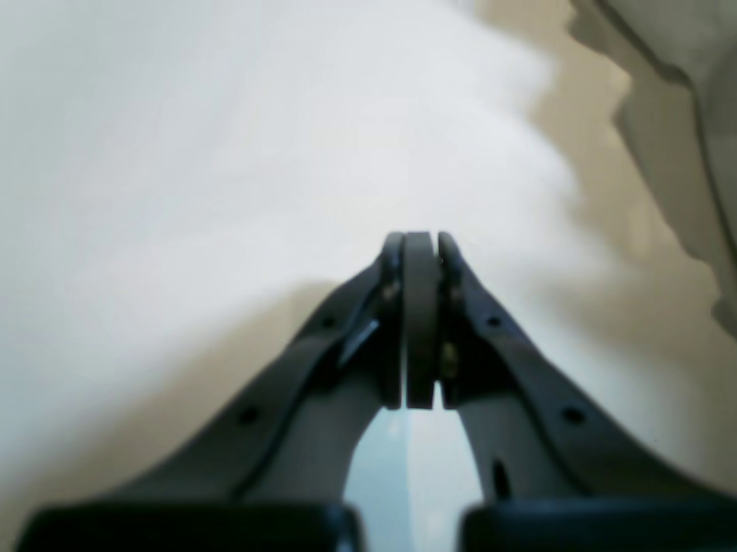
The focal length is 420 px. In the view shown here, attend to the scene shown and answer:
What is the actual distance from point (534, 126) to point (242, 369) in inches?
5.57

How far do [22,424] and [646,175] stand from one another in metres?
0.239

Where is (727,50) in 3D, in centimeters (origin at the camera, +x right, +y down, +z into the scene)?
(15.7, -10.0, 16.5)

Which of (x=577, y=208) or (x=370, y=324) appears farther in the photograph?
(x=577, y=208)

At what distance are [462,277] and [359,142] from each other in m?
0.074

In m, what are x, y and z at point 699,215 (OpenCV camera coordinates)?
(0.147, -0.027, 0.169)

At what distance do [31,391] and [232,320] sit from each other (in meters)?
0.058

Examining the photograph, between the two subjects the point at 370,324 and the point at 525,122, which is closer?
the point at 370,324

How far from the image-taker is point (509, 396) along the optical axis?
7.0cm

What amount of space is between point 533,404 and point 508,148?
4.81 inches

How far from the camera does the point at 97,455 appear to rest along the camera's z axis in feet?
0.430

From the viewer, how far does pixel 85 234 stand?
0.137 metres

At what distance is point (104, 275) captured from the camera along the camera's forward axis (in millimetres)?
137

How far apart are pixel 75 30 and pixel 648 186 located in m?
0.222

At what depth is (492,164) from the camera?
0.514 ft

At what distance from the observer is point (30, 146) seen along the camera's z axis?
0.140 meters

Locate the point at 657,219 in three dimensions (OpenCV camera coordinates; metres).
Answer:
(0.124, -0.024, 0.166)

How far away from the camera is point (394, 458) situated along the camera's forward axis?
14.1 centimetres

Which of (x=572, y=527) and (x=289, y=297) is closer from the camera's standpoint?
(x=572, y=527)

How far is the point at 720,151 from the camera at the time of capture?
0.171 meters

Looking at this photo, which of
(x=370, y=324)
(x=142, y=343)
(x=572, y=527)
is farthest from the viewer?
(x=142, y=343)

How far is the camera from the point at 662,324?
16.0cm

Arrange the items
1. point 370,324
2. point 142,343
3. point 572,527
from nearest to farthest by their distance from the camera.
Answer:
point 572,527 → point 370,324 → point 142,343
